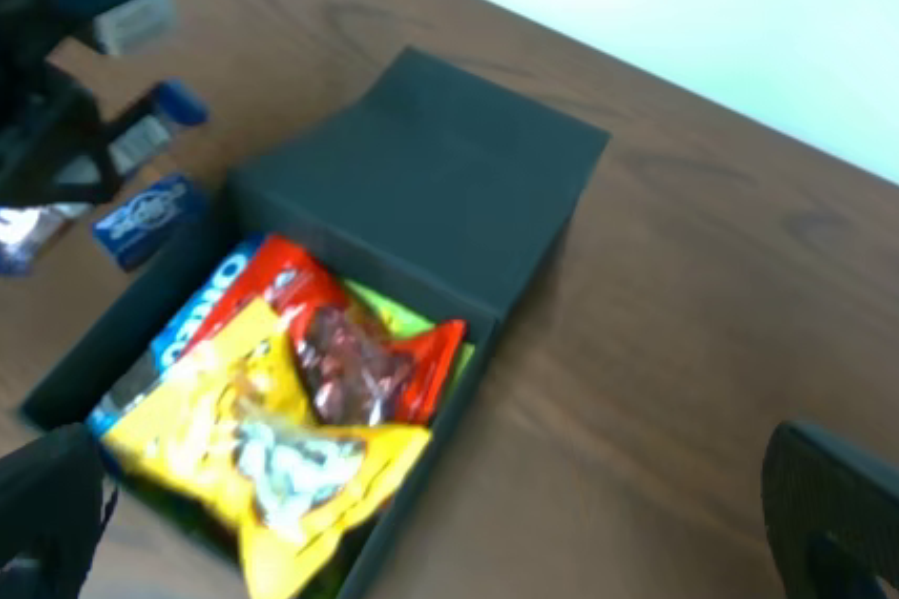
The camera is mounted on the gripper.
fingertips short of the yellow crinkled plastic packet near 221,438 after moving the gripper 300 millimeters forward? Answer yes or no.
no

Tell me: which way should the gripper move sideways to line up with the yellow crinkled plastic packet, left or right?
left

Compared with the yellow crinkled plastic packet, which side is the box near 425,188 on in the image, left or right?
right

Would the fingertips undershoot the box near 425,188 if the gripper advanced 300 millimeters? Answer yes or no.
yes

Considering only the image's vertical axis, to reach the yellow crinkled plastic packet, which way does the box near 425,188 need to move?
down

